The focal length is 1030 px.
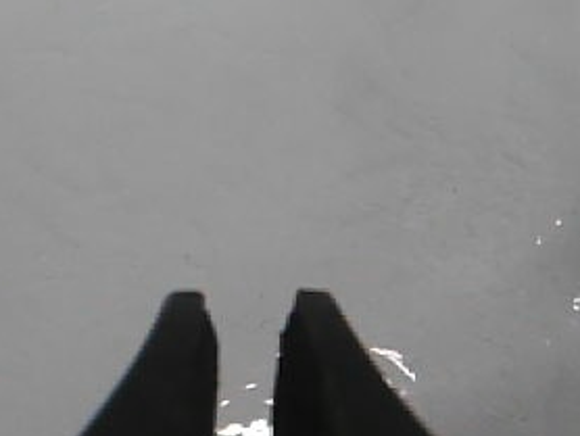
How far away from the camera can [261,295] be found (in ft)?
1.093

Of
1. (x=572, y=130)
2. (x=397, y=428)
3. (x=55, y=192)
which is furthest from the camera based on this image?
(x=572, y=130)

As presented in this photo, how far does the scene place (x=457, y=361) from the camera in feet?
1.149

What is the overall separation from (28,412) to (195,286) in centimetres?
6.1

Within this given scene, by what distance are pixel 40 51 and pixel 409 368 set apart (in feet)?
0.514

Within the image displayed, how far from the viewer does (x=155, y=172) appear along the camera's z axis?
32.7 cm

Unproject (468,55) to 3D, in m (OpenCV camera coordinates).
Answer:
(0.064, -0.058, 0.367)

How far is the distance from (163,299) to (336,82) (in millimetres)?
94

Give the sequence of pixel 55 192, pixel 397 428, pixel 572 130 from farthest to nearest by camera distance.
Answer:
pixel 572 130 > pixel 55 192 > pixel 397 428

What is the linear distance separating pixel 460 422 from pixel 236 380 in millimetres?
75

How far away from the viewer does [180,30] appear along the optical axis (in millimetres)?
336

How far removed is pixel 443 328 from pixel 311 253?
51mm

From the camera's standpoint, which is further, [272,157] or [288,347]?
[272,157]

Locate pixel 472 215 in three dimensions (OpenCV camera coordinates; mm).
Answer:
(62, -1, 359)

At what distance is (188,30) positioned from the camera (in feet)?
1.105

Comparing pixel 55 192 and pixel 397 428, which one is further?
pixel 55 192

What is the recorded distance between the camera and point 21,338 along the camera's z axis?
1.015 ft

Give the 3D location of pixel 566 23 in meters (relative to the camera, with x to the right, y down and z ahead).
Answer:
(0.103, -0.072, 0.381)

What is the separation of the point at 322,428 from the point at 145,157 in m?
0.247

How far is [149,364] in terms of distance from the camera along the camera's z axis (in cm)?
9.6

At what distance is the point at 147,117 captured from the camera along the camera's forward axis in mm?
329

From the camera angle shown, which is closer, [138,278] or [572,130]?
[138,278]

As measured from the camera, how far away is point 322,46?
0.351 meters
